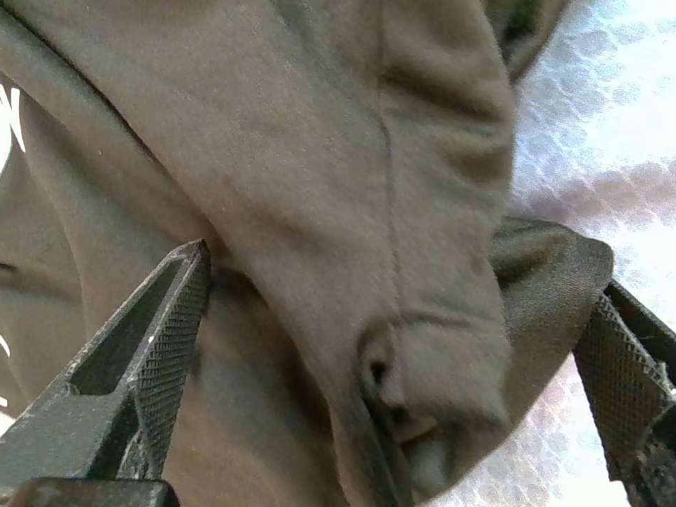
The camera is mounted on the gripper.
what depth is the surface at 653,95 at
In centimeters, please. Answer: about 12.3 centimeters
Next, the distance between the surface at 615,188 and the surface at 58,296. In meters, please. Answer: about 0.162 meters
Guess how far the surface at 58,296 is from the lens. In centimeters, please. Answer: about 13.0 centimeters
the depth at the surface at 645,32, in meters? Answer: about 0.122 meters
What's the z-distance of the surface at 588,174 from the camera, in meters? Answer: about 0.128 meters
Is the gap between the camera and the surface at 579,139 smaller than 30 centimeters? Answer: yep
